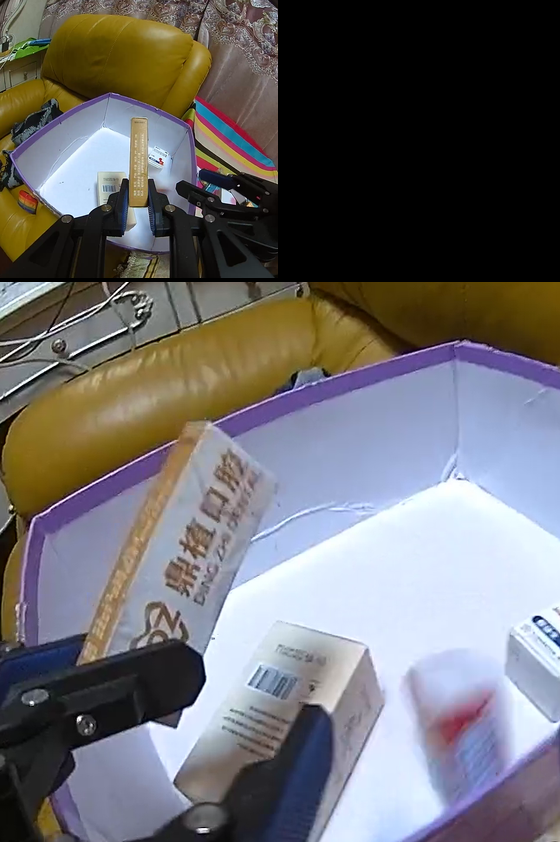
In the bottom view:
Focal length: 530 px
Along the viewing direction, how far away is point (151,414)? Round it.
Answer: I'd say 75 centimeters.
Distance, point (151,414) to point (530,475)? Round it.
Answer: Around 58 centimeters.
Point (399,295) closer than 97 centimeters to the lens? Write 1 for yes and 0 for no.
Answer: 1
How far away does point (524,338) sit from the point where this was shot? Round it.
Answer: 36 centimeters.
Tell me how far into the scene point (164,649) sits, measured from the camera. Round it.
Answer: 13 centimeters from the camera.
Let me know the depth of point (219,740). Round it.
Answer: Maybe 22 centimeters.
